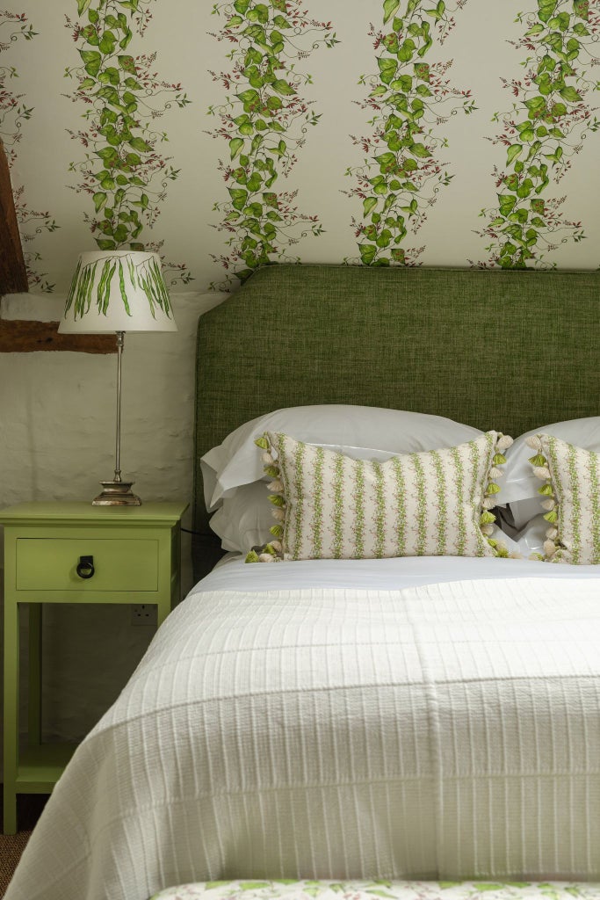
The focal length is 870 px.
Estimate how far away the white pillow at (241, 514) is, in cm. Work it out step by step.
Edges: (245, 485), (245, 555)
Real size ≈ 18.7 cm
Size in pixels = 555 − 485 = 70 px
Depth = focal length × real size / size in pixels = 870 × 18.7 / 70 = 232.4 cm
